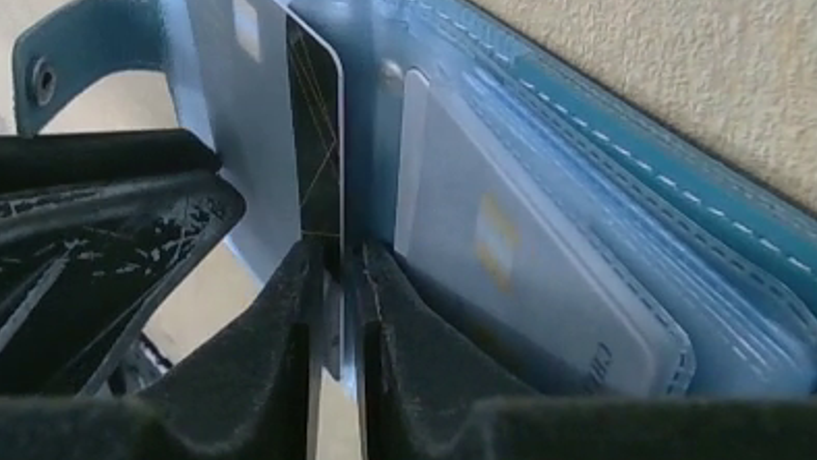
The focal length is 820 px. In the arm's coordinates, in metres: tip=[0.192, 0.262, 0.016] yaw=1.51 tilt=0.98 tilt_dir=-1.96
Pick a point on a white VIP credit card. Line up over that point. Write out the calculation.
White VIP credit card: at (504, 264)
Where the gripper would land: (339, 257)
Offset right in the picture ≈ 0.039 m
Offset up in the picture ≈ 0.029 m
Picture right, in the arm's axes = (cos(yaw), sin(yaw)) = (cos(1.51), sin(1.51)) = (0.061, 0.998)
Picture up, in the arm's axes = (-sin(yaw), cos(yaw)) = (-0.998, 0.061)
Move = offset right × picture right + offset up × picture up = 0.039 × (0.061, 0.998) + 0.029 × (-0.998, 0.061) = (-0.027, 0.041) m
Goal = tip + move = (0.192, 0.262) + (-0.027, 0.041) = (0.165, 0.303) m
Length of the move = √((-0.027)² + 0.041²) = 0.049 m
Lined up already (within 0.02 m)? 0.049 ≥ 0.02, so no
